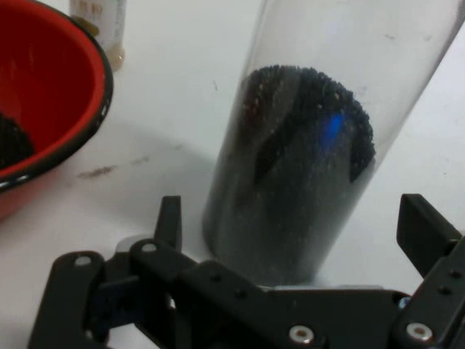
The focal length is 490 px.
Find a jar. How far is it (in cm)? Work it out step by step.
Pixel: (314, 152)
Endpoints: (240, 84), (400, 129)
Apparent size = √((400 - 240)² + (129 - 84)²) = 166 px
Actual size ≈ 6.2 cm
Depth = focal length · actual size / apparent size = 490 · 6.2 / 166 = 18.3 cm
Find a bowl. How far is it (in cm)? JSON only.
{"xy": [28, 111], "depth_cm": 27.0}
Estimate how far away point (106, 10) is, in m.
0.298
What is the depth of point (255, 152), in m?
0.193
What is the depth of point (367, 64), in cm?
15.4
